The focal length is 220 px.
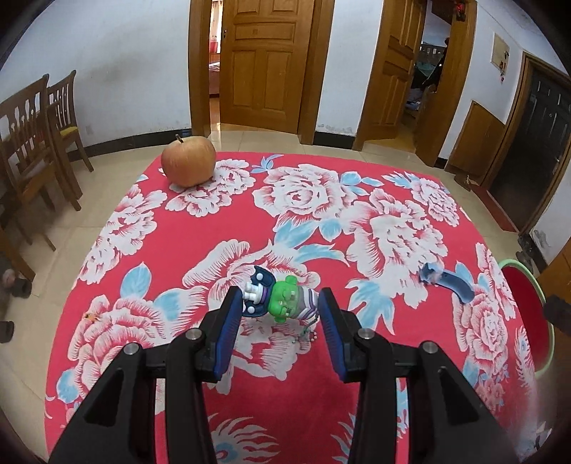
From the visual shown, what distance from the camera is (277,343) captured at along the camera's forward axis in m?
0.143

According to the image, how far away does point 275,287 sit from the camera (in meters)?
0.121

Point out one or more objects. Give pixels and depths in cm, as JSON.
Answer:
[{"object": "red floral tablecloth", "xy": [314, 221], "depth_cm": 23.4}, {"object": "apple", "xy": [188, 162], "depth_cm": 22.6}]

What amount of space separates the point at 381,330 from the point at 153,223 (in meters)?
0.247

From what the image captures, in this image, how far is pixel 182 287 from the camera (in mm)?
165

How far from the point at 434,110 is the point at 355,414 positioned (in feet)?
8.182

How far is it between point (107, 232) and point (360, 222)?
0.971 feet

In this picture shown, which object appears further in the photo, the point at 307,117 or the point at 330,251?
the point at 307,117

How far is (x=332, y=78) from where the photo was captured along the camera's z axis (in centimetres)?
127.0

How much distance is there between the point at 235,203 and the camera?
24.5 centimetres

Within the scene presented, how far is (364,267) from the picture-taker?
19.6cm

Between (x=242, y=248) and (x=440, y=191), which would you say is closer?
(x=242, y=248)

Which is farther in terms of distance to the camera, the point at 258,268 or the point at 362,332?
the point at 258,268

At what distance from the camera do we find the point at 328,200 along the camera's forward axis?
0.860 feet

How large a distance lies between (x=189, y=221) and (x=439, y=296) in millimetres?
274

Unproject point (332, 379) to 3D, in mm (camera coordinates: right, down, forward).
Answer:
(35, 99, 126)

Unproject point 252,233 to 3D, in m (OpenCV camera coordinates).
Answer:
(-0.030, -0.002, 0.214)

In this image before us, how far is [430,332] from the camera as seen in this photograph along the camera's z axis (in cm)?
15.0
